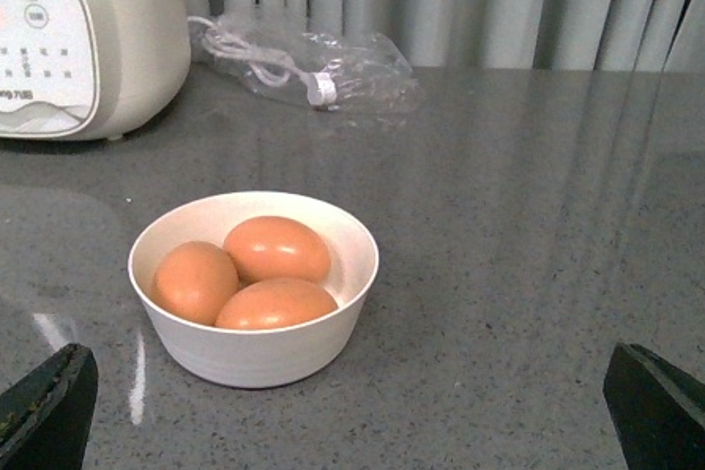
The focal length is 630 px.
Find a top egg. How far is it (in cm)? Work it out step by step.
Location: (267, 245)
Opposite edges: (224, 250), (327, 248)
Apparent size = sqrt((327 - 224)^2 + (250 - 248)^2) = 103 px
Real size: about 5.4 cm
Distance = focal length * real size / apparent size = 630 * 5.4 / 103 = 33.0 cm
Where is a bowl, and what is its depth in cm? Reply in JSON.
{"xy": [221, 355], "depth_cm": 26.7}
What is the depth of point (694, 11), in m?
0.687
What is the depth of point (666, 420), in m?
0.085
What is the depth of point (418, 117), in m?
0.590
